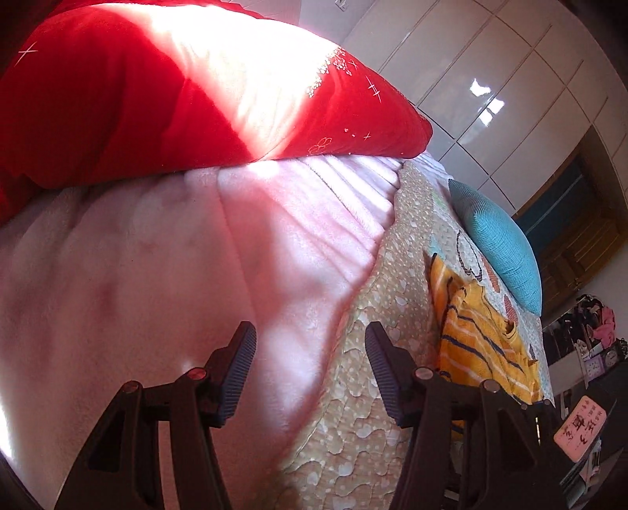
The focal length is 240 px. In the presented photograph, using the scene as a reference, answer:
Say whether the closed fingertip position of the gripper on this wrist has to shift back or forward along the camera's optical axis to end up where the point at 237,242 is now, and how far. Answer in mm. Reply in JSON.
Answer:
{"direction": "forward", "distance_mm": 49}

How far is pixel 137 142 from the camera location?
0.11 metres

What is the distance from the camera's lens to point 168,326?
0.12 m

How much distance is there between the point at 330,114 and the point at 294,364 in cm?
24.8

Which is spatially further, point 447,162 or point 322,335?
point 447,162

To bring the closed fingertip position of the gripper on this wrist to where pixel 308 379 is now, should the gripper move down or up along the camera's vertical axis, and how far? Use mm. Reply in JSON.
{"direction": "down", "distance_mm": 40}

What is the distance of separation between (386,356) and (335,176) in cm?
26.9

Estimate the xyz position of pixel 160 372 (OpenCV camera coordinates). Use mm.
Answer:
(-80, 58, 101)

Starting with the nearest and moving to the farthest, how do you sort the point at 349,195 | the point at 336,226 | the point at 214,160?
the point at 214,160 < the point at 336,226 < the point at 349,195

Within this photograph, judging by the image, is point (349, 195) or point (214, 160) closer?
point (214, 160)

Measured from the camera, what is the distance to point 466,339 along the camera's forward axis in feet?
0.66

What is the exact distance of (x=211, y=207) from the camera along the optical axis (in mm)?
177

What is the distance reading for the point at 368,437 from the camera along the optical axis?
0.13m

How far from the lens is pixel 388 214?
1.152 ft

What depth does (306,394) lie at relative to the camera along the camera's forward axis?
13.4 centimetres

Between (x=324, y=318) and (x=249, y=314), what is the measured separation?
5.8cm

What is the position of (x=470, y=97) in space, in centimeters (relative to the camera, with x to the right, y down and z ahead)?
(123.7, -128.4, 121.4)

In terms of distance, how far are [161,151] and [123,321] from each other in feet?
0.39

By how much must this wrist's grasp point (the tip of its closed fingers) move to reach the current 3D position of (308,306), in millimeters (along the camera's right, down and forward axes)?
(-1, -3, 47)

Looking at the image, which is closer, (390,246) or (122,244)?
(122,244)

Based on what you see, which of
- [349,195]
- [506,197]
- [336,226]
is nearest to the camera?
[336,226]

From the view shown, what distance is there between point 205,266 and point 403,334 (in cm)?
17.6

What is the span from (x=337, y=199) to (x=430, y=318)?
184 millimetres

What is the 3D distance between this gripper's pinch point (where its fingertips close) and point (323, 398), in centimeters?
4.9

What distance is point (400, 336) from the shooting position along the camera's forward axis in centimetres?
20.1

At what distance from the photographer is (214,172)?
0.651 ft

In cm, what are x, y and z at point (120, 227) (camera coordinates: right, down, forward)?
(-13.5, -2.6, 13.1)
